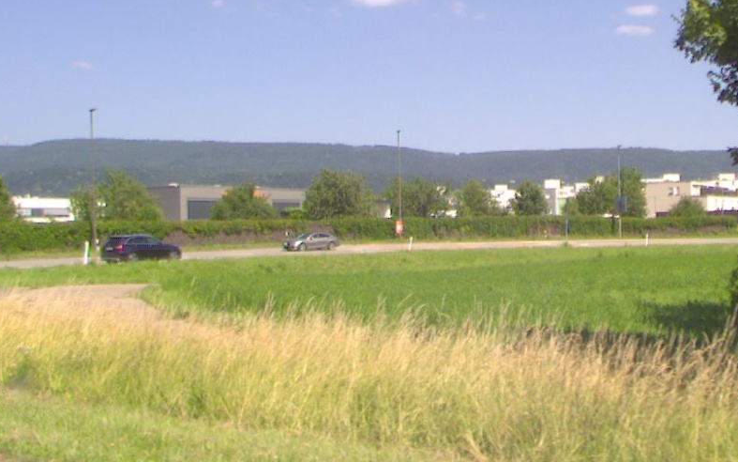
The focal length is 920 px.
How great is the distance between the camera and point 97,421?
8.28 m

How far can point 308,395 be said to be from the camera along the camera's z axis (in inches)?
368

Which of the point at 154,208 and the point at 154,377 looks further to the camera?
the point at 154,208

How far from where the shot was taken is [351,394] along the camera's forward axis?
818 cm

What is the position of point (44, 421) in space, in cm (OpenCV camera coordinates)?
(-274, 157, 827)

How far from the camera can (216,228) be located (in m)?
77.2

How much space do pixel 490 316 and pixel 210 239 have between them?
5870 centimetres

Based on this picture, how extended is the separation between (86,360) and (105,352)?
1.67 ft

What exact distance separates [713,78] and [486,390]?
6.04 m

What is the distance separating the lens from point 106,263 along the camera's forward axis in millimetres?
48142

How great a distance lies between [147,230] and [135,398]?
6527 cm

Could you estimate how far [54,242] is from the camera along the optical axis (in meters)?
69.0

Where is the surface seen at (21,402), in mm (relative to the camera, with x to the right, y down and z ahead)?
(-3385, 1632, 9575)

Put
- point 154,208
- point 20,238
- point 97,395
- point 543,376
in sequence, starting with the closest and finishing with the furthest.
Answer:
point 543,376 < point 97,395 < point 20,238 < point 154,208

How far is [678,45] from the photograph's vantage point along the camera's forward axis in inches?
502

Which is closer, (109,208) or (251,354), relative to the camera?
(251,354)

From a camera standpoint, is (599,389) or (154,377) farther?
(154,377)

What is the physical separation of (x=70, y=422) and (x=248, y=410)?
153cm

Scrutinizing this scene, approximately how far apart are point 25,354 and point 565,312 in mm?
15110

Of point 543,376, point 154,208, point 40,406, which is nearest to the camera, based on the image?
point 543,376

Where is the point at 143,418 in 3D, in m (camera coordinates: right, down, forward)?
(-1.99, 1.62, 8.57)

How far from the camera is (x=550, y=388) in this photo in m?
7.09

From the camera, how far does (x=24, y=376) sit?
10.8 m
